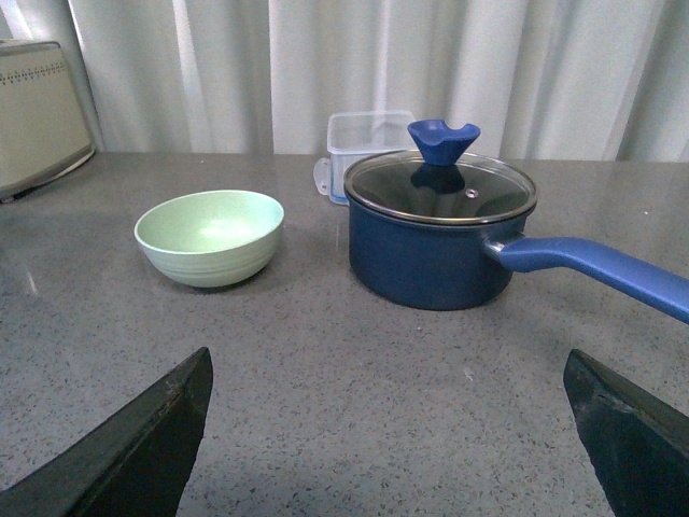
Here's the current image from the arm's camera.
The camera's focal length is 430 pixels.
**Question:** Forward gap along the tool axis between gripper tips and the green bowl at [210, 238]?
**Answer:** 32.9 cm

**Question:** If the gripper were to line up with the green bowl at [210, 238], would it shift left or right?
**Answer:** left

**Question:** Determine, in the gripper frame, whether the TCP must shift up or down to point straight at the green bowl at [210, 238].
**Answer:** down

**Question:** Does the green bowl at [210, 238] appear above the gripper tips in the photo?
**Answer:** yes

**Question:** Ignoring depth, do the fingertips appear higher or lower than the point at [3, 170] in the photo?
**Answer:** lower

